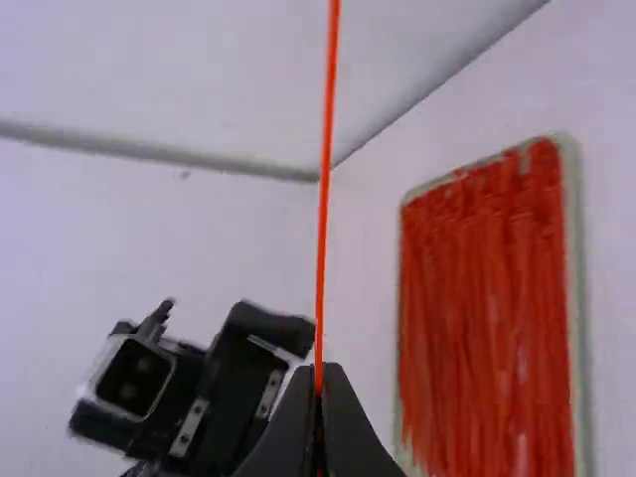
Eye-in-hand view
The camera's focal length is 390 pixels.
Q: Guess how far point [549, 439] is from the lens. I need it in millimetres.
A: 320
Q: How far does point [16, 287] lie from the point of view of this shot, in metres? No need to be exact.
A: 0.72
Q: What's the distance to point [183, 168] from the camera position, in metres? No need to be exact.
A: 0.85
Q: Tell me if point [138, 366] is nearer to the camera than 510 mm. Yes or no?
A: Yes.
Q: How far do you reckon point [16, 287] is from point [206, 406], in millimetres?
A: 676
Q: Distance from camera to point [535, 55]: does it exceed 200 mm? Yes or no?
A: Yes.
